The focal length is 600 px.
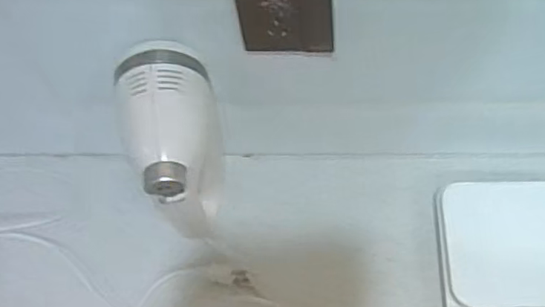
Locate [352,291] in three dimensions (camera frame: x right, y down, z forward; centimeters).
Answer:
(8.6, 14.4, 62.7)

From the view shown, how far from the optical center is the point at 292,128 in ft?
2.40

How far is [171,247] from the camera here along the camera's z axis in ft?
2.21

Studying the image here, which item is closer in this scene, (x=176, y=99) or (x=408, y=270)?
(x=176, y=99)

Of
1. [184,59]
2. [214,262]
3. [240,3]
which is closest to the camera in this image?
[240,3]

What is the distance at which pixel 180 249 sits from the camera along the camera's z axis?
672 mm

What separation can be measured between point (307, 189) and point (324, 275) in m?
0.12

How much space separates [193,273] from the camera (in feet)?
2.14

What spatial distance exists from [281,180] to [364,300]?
0.18 meters

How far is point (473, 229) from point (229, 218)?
0.887 ft

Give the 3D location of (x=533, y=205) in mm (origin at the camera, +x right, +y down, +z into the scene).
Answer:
(282, 57, 613)

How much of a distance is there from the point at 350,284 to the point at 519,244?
18.1cm

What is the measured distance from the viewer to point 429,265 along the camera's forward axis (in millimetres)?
621

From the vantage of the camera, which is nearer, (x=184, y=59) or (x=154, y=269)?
(x=184, y=59)

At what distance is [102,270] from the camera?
0.68m

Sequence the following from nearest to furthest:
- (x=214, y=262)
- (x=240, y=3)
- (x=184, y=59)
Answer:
(x=240, y=3), (x=184, y=59), (x=214, y=262)

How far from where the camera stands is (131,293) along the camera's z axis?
2.150 ft

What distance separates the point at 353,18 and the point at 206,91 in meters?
0.20

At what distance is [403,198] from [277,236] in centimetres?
15.5

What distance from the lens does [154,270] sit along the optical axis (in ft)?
2.19

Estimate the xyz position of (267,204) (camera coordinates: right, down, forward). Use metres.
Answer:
(-0.002, 0.058, 0.711)

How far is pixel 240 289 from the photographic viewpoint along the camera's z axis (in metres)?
0.63

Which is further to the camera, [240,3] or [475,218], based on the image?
[475,218]
